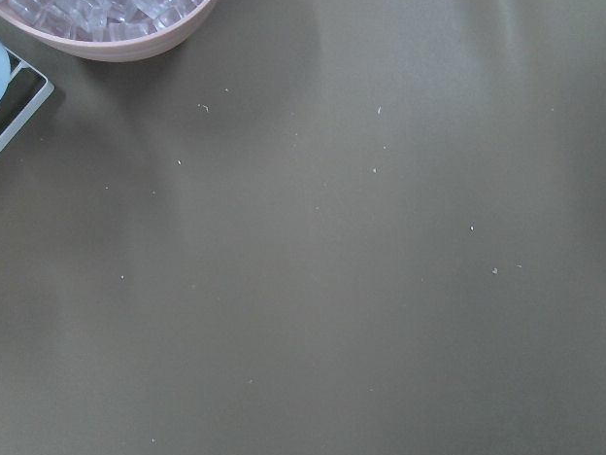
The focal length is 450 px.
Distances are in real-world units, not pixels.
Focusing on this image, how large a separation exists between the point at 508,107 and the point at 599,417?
0.331m

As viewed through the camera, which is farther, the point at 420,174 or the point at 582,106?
the point at 582,106

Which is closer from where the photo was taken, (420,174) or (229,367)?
(229,367)

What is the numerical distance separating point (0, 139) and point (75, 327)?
0.165m

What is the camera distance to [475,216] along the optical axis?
0.449 metres

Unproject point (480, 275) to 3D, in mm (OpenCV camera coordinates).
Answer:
(175, 47, 445)

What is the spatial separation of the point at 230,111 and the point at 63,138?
0.144 metres

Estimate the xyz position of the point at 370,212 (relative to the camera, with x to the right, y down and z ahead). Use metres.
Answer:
(0.064, -0.014, 0.429)

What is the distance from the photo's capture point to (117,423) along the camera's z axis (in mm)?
375

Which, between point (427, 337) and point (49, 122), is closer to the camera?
point (49, 122)

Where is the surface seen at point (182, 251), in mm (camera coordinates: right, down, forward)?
(-106, 21, 395)

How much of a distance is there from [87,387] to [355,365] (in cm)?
23.1

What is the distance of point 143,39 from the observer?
1.057ft

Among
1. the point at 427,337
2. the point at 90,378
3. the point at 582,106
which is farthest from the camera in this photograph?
the point at 582,106

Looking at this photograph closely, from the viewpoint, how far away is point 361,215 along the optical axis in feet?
1.403

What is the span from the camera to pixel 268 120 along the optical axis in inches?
16.48

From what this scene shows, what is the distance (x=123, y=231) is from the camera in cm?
38.8

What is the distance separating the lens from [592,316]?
464mm

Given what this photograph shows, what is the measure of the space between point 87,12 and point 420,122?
305mm

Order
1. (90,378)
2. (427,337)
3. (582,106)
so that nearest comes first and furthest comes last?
(90,378)
(427,337)
(582,106)

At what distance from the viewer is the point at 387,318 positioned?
0.424m

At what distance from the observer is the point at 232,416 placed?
39.1 cm

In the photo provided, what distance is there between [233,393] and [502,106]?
385 millimetres
